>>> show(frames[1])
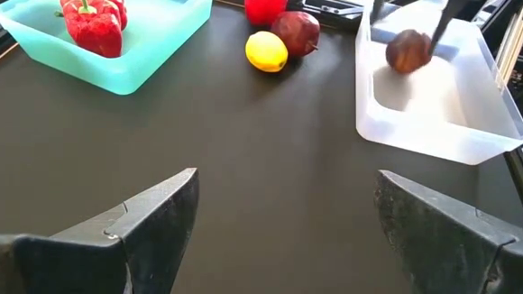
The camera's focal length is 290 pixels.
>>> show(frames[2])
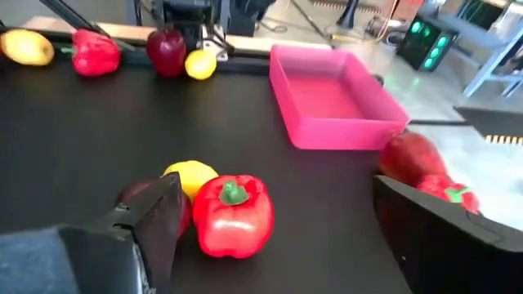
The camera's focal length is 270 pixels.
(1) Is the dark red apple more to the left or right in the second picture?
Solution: left
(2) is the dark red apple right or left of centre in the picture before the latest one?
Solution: right
